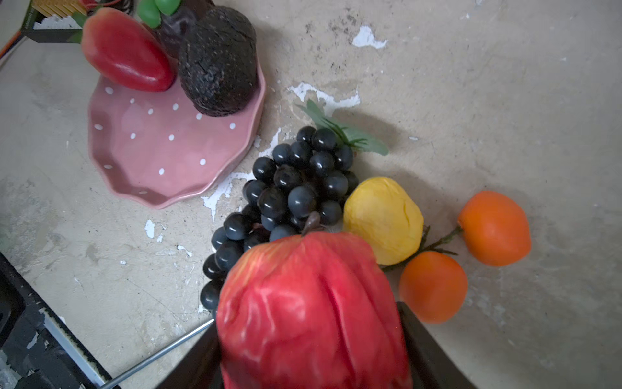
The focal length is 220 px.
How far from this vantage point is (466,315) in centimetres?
15.7

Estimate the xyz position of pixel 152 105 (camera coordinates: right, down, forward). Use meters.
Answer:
(-0.167, -0.088, 0.231)

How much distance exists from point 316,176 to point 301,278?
0.095 meters

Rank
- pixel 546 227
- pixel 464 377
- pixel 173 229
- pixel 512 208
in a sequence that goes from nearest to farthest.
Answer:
1. pixel 464 377
2. pixel 512 208
3. pixel 546 227
4. pixel 173 229

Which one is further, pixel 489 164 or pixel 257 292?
pixel 489 164

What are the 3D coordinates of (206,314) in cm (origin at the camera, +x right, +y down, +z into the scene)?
(-9.2, 10.1, 19.6)

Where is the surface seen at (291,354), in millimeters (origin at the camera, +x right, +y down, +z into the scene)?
(-5, 41, 60)

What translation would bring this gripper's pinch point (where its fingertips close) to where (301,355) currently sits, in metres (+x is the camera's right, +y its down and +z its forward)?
(-0.003, -0.009, -0.035)

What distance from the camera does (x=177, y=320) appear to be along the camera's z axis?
0.201 m

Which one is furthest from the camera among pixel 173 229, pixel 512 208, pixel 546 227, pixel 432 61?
pixel 173 229

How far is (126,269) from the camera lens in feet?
0.724

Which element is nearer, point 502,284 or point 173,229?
point 502,284

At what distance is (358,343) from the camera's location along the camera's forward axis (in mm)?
61

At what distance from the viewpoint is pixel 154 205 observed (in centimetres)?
19.5

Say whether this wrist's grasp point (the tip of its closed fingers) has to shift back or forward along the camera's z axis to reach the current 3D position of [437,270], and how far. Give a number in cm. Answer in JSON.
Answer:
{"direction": "forward", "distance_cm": 3.8}

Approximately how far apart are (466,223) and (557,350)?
0.329ft

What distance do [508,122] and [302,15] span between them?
0.680 ft

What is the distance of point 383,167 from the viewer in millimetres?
183

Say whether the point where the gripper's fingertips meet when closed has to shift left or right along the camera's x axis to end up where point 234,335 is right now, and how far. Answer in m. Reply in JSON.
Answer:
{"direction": "left", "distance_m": 0.023}

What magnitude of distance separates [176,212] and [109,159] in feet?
0.296

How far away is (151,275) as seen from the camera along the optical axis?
214 millimetres

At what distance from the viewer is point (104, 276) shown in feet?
0.738

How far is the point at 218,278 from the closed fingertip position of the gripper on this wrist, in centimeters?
9.1

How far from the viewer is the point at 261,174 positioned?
0.163 metres

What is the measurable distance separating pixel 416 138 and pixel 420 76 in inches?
2.08

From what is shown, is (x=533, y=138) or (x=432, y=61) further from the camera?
(x=432, y=61)

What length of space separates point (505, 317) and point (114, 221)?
358 millimetres
